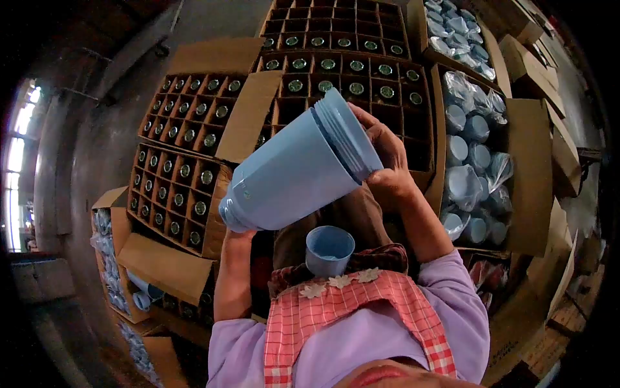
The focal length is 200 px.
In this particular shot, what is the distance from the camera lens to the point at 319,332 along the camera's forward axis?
0.682 feet

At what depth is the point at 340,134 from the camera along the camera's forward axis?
0.710ft

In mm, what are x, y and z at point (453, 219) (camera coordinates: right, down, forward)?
(477, 77, 522)

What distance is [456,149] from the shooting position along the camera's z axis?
527mm

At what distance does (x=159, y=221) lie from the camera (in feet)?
2.296

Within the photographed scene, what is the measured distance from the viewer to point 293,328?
0.227 metres

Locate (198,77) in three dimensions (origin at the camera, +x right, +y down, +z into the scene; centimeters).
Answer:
(-49.0, -53.7, 69.6)

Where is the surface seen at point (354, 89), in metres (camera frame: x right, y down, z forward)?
(0.170, -0.374, 0.624)

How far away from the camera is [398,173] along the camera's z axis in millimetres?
244

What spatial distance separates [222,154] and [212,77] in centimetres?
38.5

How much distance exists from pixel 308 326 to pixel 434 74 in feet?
2.817

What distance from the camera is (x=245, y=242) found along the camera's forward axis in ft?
1.196

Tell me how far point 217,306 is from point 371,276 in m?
0.296

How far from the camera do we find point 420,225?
1.010 feet

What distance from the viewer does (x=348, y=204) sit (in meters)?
0.409
